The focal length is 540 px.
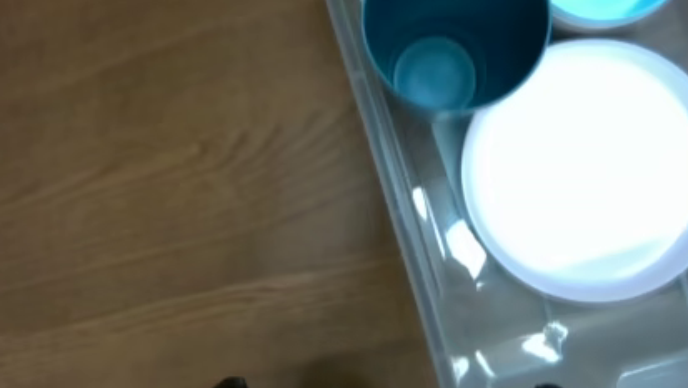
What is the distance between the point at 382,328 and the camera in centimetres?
42.3

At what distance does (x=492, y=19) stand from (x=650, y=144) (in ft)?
0.508

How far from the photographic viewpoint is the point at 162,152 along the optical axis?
0.464 meters

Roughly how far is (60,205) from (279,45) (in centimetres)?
22.7

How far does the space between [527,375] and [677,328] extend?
119mm

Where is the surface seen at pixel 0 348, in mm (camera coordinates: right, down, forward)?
(-287, 131, 476)

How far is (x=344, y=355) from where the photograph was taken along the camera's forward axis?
1.400 feet

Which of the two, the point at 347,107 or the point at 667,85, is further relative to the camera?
the point at 347,107

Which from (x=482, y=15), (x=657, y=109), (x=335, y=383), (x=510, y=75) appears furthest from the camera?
(x=335, y=383)

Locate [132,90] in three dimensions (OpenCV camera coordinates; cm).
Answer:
(-17.5, -8.6, 47.3)

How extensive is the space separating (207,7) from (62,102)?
14.8cm

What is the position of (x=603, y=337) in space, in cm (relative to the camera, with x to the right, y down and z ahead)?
(19.8, 10.9, 39.1)

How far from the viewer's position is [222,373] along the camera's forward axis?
1.451 feet

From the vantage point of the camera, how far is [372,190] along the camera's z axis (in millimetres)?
432

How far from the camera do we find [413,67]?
417 millimetres

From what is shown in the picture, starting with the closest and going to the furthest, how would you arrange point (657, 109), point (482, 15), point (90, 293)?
point (482, 15) < point (657, 109) < point (90, 293)

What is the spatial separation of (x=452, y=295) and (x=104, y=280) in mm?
286

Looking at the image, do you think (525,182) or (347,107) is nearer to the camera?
(525,182)

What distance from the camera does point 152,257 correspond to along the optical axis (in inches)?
18.08

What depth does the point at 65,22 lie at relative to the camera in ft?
1.600

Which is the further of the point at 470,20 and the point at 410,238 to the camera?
the point at 470,20

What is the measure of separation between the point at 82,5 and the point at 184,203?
0.194 metres

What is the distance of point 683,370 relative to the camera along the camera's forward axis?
34.2cm
